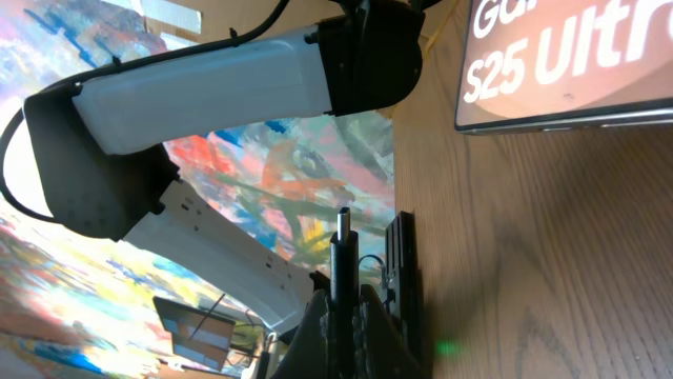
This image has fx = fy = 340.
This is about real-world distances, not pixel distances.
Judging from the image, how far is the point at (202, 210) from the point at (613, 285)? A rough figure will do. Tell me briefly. Around 0.35 meters.
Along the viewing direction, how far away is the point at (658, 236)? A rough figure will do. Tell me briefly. Maybe 0.21 meters.
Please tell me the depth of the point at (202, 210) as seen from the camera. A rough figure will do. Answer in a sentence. It's roughly 0.35 meters from the lens.
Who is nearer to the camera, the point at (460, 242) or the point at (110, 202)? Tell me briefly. Looks like the point at (110, 202).
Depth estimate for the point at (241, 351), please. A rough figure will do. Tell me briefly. 2.00 meters or so.
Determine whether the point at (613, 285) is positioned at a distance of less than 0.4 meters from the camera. Yes
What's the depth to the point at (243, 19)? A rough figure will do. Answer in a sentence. That's 0.73 meters.
